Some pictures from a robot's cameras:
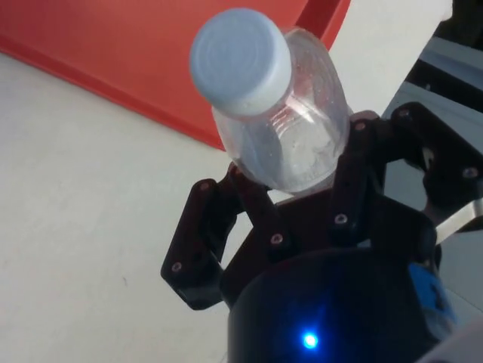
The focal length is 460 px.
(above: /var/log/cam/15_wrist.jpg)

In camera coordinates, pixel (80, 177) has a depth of 40.5cm.
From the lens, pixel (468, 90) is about 123.4cm away.
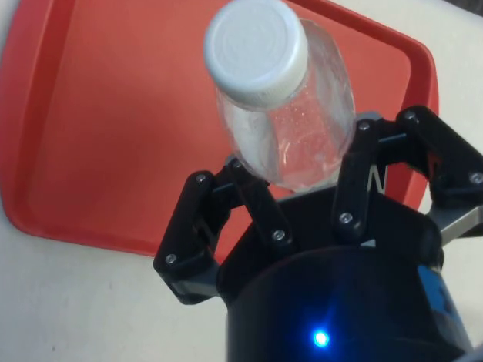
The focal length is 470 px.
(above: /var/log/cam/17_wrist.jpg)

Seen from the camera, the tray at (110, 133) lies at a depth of 39.4cm.
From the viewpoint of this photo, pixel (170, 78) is 40.5cm away.
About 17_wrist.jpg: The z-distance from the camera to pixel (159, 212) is 41.5cm.
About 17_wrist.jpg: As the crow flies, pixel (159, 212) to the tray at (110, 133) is 7.9cm.
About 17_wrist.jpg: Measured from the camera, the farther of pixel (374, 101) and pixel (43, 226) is pixel (374, 101).
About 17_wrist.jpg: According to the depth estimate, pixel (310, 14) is 44.1cm from the camera.
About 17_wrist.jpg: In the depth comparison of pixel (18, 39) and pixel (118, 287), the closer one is pixel (18, 39).
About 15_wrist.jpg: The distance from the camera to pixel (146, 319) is 55.6cm.
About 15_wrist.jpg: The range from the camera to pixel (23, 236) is 40.0cm.
